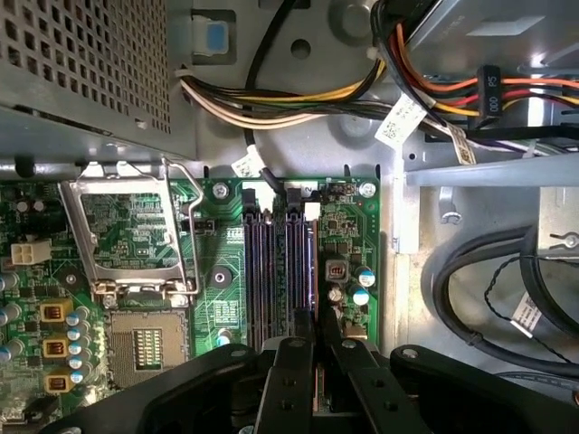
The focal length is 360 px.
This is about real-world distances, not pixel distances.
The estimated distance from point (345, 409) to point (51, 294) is 16 cm.
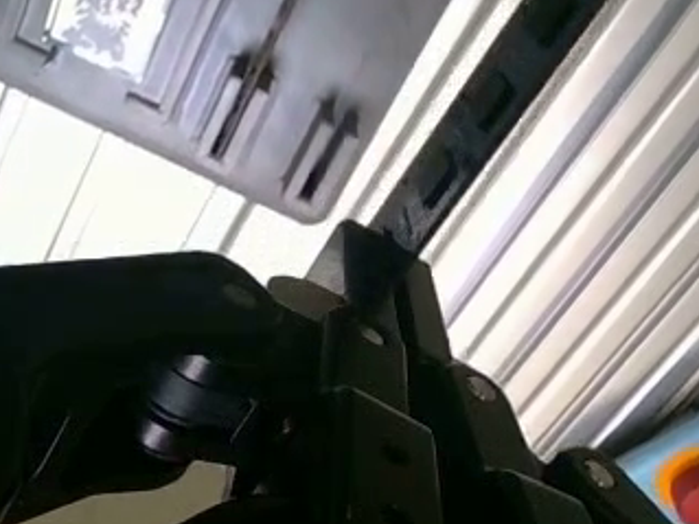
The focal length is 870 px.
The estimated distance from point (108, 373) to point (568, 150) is 28 cm.
